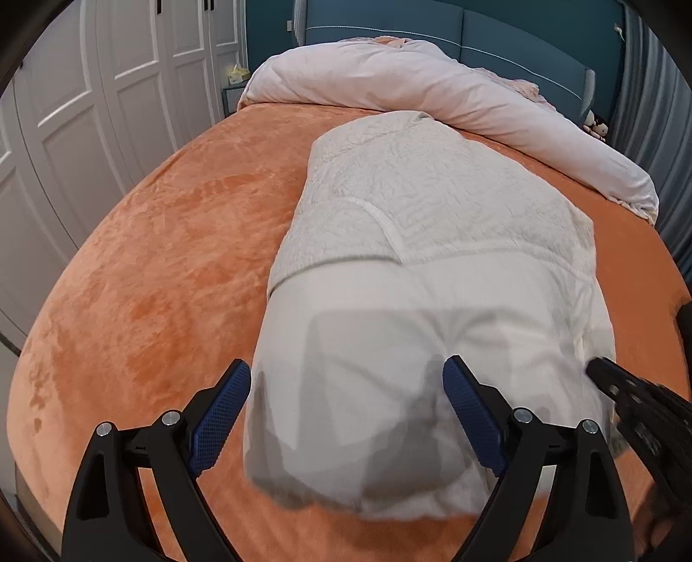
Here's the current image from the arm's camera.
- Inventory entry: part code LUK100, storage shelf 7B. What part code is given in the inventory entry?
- The part code is LUK100.
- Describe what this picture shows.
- A wide-angle view of a bedroom shows black gripper jaws with blue pads in front of a white fabric item laid on an orange bed, with white cabinets to the left and a blue headboard behind.
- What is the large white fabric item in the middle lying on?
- It is lying on the orange cover of the bed.
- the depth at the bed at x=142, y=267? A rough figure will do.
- 0.27 m
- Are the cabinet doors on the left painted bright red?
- No, the cabinet doors are white.
